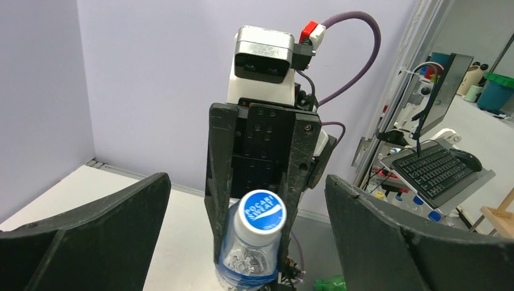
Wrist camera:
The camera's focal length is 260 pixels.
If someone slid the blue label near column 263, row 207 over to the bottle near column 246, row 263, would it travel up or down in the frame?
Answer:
down
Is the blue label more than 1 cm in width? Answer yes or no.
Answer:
Yes
